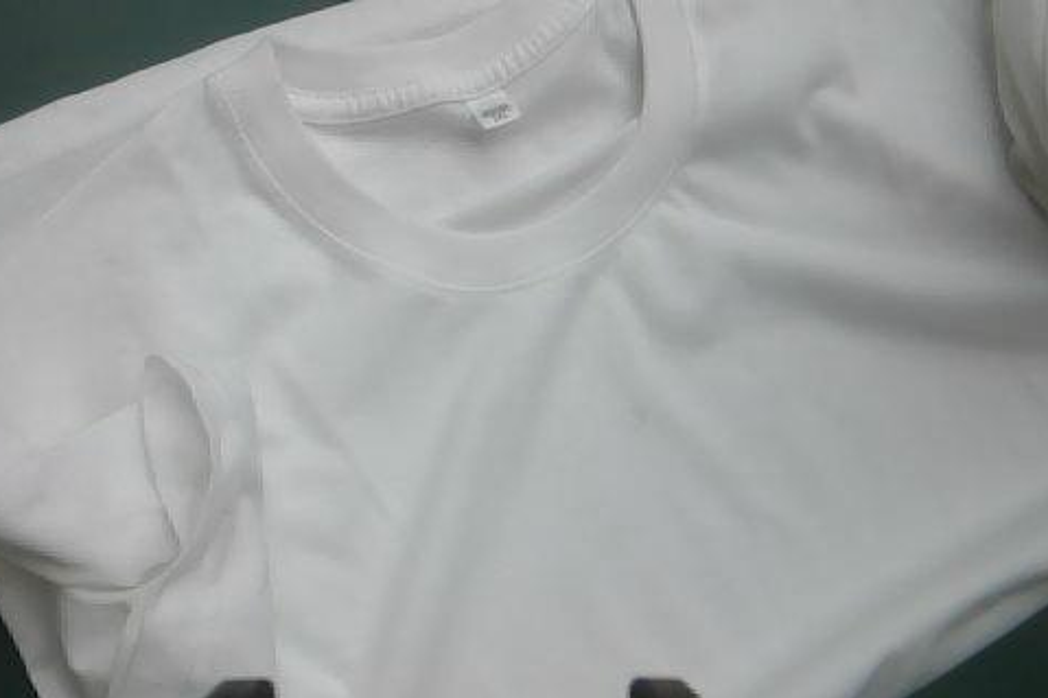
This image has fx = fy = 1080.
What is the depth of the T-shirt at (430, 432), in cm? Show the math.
Actual size ≈ 41.8 cm
Edges: (32, 673), (997, 90)
Size in pixels = √((997 − 32)² + (673 − 90)²) = 1127 px
Depth = focal length × actual size / size in pixels = 1080 × 41.8 / 1127 = 40.1 cm
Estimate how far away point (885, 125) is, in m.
0.42
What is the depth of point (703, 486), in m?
0.38
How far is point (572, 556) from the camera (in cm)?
37.0
